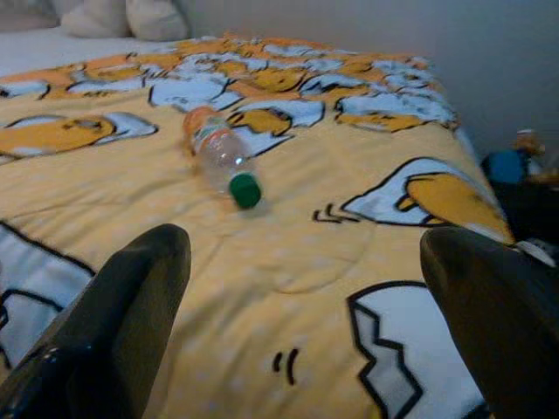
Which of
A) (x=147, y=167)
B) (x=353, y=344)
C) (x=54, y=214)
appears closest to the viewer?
(x=353, y=344)

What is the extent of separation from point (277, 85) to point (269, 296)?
1.811 feet

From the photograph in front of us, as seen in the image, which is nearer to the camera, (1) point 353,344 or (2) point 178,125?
(1) point 353,344

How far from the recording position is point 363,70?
893mm

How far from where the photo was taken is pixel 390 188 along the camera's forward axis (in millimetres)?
391

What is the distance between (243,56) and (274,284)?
904mm

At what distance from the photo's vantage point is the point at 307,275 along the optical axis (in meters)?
0.291

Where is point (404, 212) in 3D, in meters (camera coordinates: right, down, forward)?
(0.125, 0.006, 0.356)

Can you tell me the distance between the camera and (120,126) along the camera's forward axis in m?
0.513

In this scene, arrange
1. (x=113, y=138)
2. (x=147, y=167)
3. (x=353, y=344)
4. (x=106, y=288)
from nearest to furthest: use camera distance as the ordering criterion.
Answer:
1. (x=106, y=288)
2. (x=353, y=344)
3. (x=147, y=167)
4. (x=113, y=138)

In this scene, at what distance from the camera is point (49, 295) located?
306 mm

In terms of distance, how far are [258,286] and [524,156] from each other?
1.240 metres

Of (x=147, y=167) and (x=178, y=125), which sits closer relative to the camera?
(x=147, y=167)

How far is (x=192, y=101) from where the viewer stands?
61.9cm

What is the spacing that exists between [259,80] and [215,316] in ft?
1.945

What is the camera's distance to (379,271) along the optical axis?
0.294m

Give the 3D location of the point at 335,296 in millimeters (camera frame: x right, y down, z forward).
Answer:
(44, 70, 278)

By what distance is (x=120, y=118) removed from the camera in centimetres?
53.3

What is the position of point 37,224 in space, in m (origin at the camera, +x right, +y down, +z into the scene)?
(-0.232, 0.017, 0.342)

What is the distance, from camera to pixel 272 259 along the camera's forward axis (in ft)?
0.996

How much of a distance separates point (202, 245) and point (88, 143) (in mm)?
264

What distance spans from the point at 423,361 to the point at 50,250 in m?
0.324

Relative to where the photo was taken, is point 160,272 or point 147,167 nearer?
point 160,272
